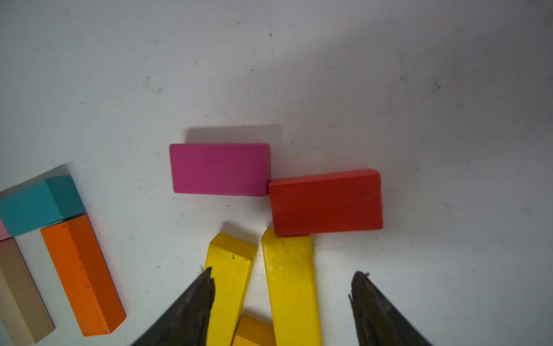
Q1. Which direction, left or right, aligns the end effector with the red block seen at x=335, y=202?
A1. right

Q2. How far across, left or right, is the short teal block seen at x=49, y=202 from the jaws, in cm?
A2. 16.9 cm left

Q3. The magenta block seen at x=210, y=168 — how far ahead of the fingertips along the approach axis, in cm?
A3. 4.0 cm

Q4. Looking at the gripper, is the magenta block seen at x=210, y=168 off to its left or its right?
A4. left

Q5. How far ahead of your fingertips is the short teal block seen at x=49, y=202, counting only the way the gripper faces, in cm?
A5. 5.2 cm

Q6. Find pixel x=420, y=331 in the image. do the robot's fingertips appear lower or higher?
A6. higher

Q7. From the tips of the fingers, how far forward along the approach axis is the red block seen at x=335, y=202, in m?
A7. 0.025 m

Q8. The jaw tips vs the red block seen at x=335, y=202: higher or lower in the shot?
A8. lower

